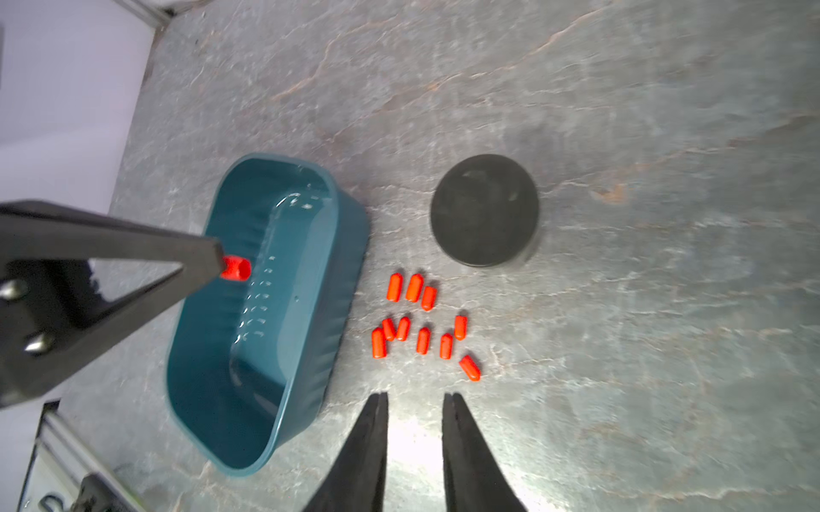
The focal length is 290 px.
Prompt: Please tell me the depth of the black round canister as seen from the camera. Round it. Say it as you would aloud.
Response: Seven inches

Prompt: Can the hand, opened 1 inch, get around the black round canister? (yes/no)
Response: No

Prompt: Could you tell me how far apart the teal storage box at (266,310) and the black round canister at (484,210) really are? Round it. Say it as you would aloud.
Response: Eleven inches

